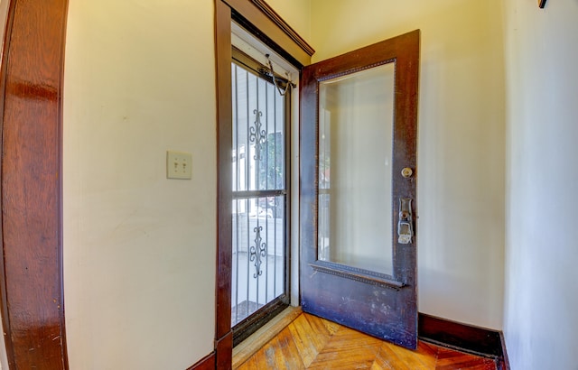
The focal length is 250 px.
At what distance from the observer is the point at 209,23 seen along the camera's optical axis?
4.06 ft

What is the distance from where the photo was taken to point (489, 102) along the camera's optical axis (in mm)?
1496

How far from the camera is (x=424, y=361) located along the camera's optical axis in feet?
4.86

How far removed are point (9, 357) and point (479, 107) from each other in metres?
2.27

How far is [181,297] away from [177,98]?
879 millimetres

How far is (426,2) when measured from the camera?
169cm

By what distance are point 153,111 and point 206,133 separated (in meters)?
0.25

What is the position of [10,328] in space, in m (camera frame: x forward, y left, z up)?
(0.70, 0.76, -0.39)

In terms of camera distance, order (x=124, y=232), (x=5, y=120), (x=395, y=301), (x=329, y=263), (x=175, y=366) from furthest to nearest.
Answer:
(x=329, y=263)
(x=395, y=301)
(x=175, y=366)
(x=124, y=232)
(x=5, y=120)

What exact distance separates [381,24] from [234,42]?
3.51ft

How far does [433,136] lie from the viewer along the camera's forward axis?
5.41 ft

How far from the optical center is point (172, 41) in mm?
1094

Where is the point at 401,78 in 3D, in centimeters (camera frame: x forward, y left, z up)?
(156, -69, 65)

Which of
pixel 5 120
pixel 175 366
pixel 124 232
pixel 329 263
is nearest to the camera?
pixel 5 120

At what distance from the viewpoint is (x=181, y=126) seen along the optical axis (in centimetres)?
112

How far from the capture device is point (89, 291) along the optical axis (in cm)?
87

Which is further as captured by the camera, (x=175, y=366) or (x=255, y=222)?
(x=255, y=222)

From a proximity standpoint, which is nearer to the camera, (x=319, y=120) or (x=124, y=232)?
(x=124, y=232)

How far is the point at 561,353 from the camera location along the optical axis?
611mm

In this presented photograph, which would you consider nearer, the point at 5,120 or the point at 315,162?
the point at 5,120

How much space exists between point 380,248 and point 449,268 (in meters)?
0.43

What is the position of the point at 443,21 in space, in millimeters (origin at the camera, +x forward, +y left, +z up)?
(1629, -991, 1049)

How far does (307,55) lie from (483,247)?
1.83 m
